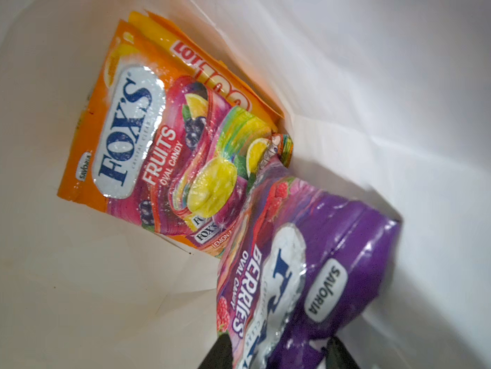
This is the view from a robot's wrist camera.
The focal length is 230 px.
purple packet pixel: (320, 262)
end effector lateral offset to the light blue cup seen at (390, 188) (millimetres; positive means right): Not in view
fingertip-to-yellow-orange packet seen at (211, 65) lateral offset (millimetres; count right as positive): -45
